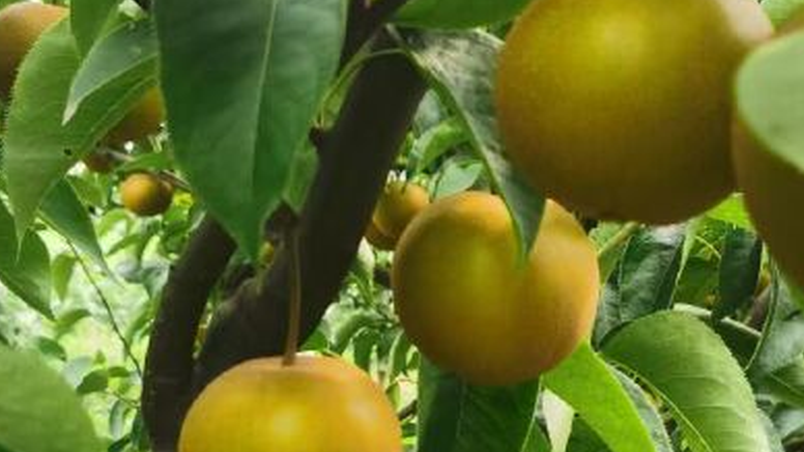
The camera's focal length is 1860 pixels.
Question: Please compare the ripe pear located at (x=628, y=90) and the pear stem located at (x=293, y=295) and say which is nearer to the camera.
Answer: ripe pear

Question: From the camera, how far is the thick branch located at (x=253, y=334) (cm)? Number only.
Answer: 72.1

Question: The pear stem located at (x=293, y=295): how long (cm)? Number only.
Answer: 5.0

